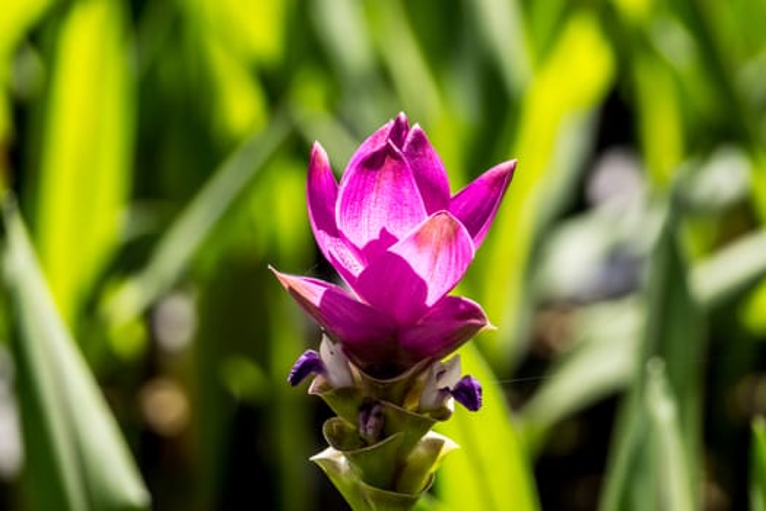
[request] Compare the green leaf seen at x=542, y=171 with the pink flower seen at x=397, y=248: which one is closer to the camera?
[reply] The pink flower
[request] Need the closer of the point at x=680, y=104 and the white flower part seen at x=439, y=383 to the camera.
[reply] The white flower part seen at x=439, y=383
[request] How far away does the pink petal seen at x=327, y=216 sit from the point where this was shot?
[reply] About 46.2 centimeters
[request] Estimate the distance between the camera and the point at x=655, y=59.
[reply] About 112.0 centimeters
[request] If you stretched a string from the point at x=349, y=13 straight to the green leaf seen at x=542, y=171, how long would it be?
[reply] About 13.4 centimeters
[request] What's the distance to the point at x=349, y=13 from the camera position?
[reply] About 111.2 centimeters
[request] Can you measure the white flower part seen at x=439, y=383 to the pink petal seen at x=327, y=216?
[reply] About 4.5 centimeters
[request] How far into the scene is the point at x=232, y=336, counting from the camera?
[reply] About 114.9 centimeters
